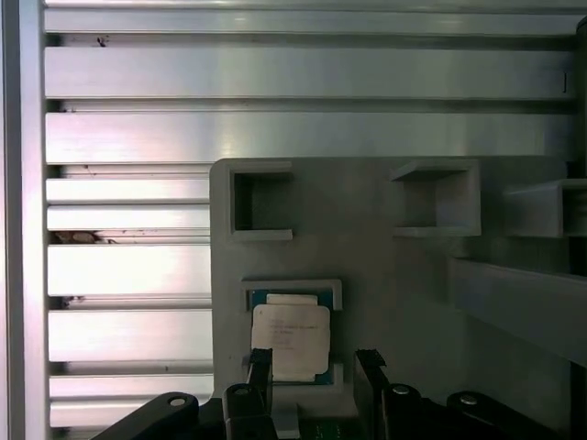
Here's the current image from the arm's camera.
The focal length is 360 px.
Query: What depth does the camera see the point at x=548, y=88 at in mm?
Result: about 226 millimetres
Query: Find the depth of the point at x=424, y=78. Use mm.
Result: about 224 millimetres
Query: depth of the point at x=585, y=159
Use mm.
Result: about 210 millimetres
